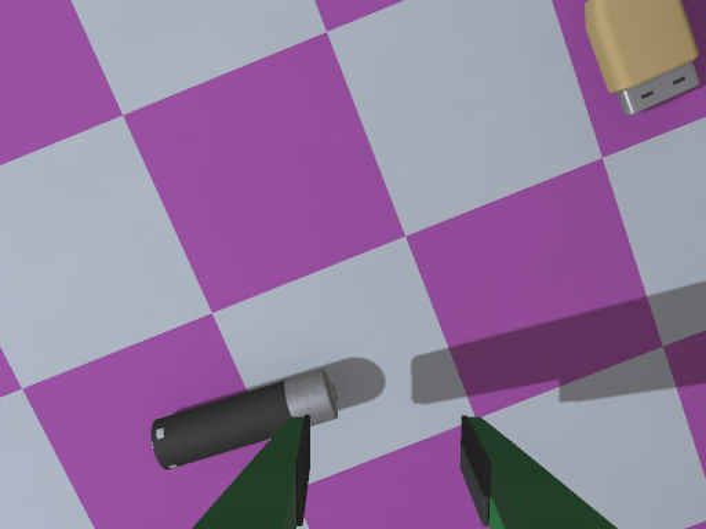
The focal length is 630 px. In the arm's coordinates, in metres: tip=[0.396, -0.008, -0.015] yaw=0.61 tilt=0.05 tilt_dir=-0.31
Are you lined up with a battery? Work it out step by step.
Battery: pixel (241, 419)
Going straight down, the gripper lands at: (376, 397)
Offset right in the image: about -0.038 m
Offset up in the image: about 0.000 m
Image right, in the arm's axes = (cos(yaw), sin(yaw)) = (cos(0.61), sin(0.61)) = (0.820, 0.573)
Image up, in the arm's axes = (-sin(yaw), cos(yaw)) = (-0.573, 0.820)
Move = offset right * image right + offset up * image up = -0.038 * (0.820, 0.573) + 0.000 * (-0.573, 0.820) = (-0.031, -0.022) m
Target = tip + move = (0.396, -0.008) + (-0.031, -0.022) = (0.365, -0.030) m
Length of the move = sqrt((-0.031)^2 + (-0.022)^2) = 0.038 m
Lined up (within 0.02 m)? 0.038 >= 0.02, so no
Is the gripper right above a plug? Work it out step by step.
Plug: pixel (643, 50)
Going straight down, the gripper lands at: (376, 397)
Offset right in the image: about 0.066 m
Offset up in the image: about 0.096 m
Image right, in the arm's axes = (cos(yaw), sin(yaw)) = (cos(0.61), sin(0.61)) = (0.820, 0.573)
Image up, in the arm's axes = (-sin(yaw), cos(yaw)) = (-0.573, 0.820)
Move = offset right * image right + offset up * image up = 0.066 * (0.820, 0.573) + 0.096 * (-0.573, 0.820) = (-0.001, 0.117) m
Target = tip + move = (0.396, -0.008) + (-0.001, 0.117) = (0.395, 0.109) m
Length of the move = sqrt((-0.001)^2 + 0.117^2) = 0.117 m
Lined up (within 0.02 m)? 0.117 >= 0.02, so no
